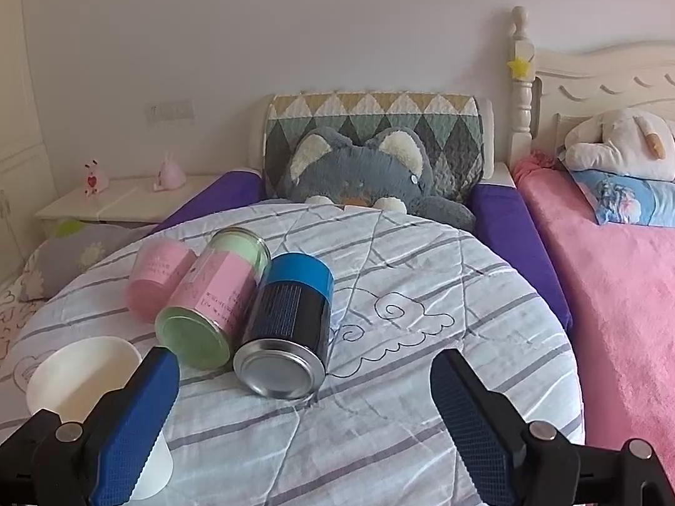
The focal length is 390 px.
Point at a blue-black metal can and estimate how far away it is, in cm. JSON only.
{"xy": [280, 359], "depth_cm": 24.6}
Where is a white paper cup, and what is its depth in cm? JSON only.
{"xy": [78, 373], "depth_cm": 20.6}
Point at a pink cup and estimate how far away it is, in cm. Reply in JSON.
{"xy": [161, 263], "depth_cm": 35.7}
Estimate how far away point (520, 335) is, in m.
0.294
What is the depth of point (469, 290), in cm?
35.9
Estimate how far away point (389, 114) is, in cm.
107.0
